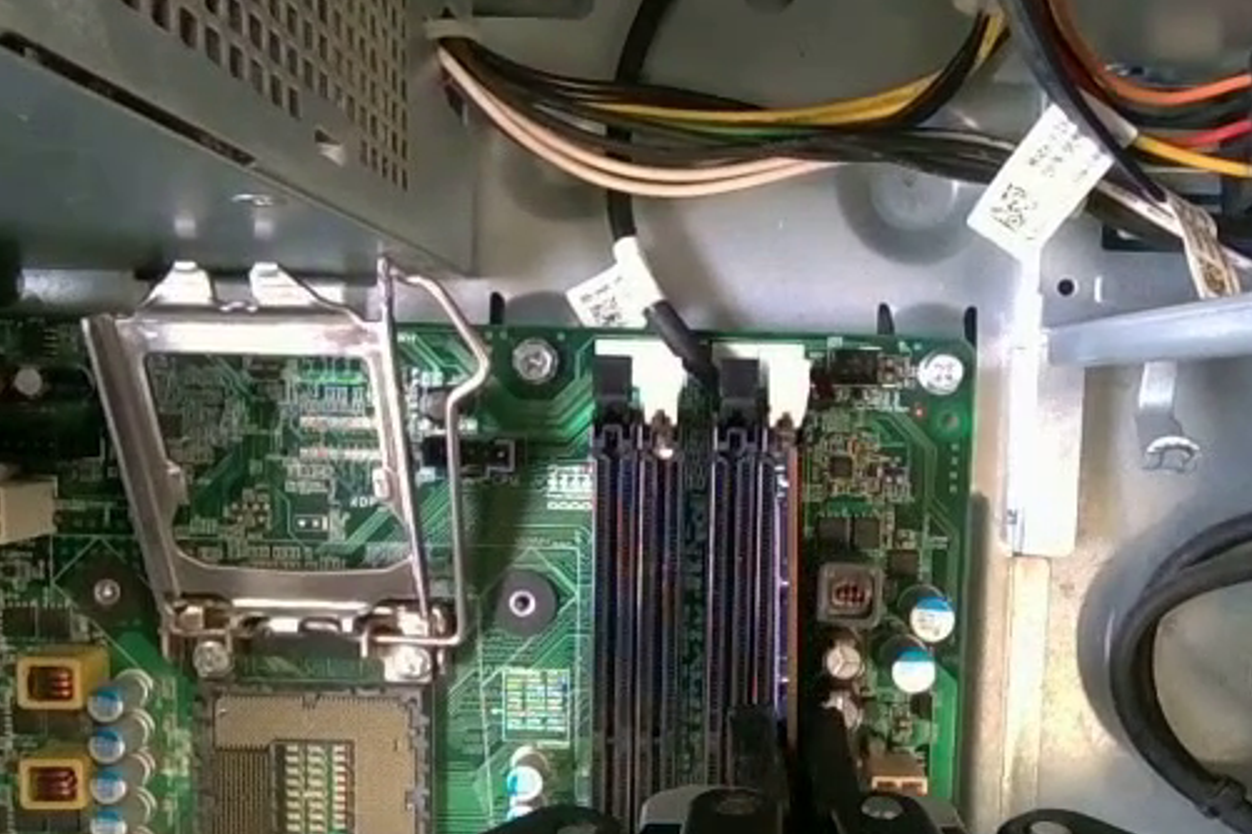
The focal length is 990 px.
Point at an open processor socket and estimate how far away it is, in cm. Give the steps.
Location: (306, 770)
Edge pixels: (203, 797), (426, 797)
Size in pixels = 426 - 203 = 223 px
Physical size ≈ 4.0 cm
Depth = focal length × physical size / size in pixels = 990 × 4.0 / 223 = 17.8 cm
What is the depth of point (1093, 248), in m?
0.179
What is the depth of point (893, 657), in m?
0.172
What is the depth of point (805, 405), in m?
0.160
